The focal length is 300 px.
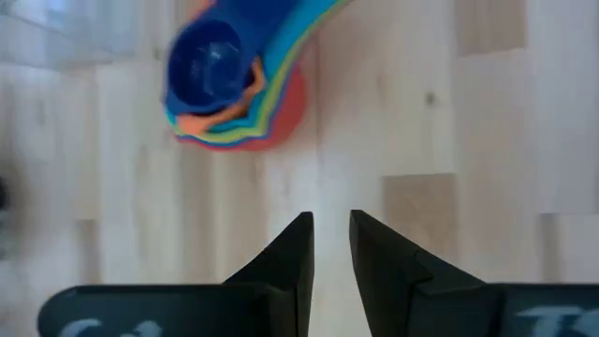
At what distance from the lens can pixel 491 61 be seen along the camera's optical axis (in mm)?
189

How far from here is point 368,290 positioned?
8.4 centimetres

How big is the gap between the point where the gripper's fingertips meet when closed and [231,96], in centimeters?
9.4

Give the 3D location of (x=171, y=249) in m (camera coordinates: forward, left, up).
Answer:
(0.263, 0.114, -0.068)

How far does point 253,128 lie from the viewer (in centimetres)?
17.1

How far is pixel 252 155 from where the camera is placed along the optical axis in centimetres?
24.0

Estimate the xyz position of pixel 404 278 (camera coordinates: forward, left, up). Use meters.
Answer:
(0.061, -0.021, -0.021)

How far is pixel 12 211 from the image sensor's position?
0.329 metres

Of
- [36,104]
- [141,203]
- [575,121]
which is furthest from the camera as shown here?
[36,104]

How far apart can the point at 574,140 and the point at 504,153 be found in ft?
0.118

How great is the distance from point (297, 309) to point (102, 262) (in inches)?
11.97

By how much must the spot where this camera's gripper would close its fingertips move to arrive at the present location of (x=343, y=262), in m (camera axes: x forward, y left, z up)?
(0.107, -0.019, -0.046)

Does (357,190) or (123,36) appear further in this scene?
(123,36)

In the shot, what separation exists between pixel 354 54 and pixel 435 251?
0.146 m

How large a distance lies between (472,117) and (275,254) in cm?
17.5

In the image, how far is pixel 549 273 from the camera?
0.178 m

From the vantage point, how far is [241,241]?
242 millimetres

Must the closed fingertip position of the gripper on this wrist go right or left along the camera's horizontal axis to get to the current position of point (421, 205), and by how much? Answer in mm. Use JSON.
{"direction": "right", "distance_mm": 69}

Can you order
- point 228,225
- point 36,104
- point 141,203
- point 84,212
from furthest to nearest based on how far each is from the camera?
point 36,104 → point 84,212 → point 141,203 → point 228,225

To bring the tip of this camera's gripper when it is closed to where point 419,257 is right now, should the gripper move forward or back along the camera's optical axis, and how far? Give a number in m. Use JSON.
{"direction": "back", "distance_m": 0.041}

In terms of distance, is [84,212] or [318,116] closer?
[318,116]

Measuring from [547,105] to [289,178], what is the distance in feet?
0.558

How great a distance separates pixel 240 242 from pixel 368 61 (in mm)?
168

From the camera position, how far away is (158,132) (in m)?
0.269

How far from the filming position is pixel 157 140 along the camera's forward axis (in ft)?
0.884

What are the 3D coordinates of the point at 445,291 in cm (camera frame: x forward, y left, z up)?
(4.8, -2.3, -1.9)
